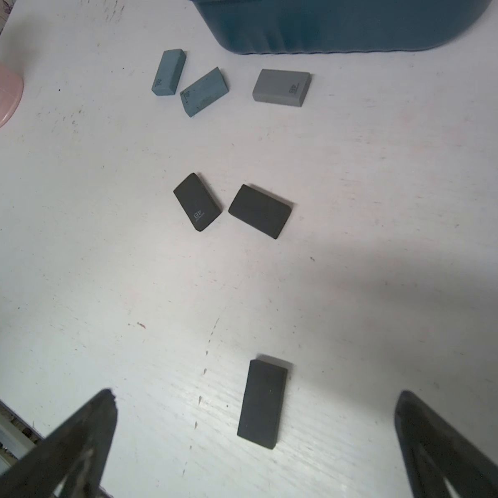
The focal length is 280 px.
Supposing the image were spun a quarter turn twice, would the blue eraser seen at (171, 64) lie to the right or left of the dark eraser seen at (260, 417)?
right
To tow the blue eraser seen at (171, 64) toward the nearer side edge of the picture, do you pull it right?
no
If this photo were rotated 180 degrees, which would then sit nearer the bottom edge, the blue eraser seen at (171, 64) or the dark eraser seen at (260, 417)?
the blue eraser
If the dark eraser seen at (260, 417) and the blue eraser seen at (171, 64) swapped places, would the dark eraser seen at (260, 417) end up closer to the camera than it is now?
no
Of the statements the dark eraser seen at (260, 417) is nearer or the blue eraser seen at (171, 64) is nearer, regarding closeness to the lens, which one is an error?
the blue eraser is nearer
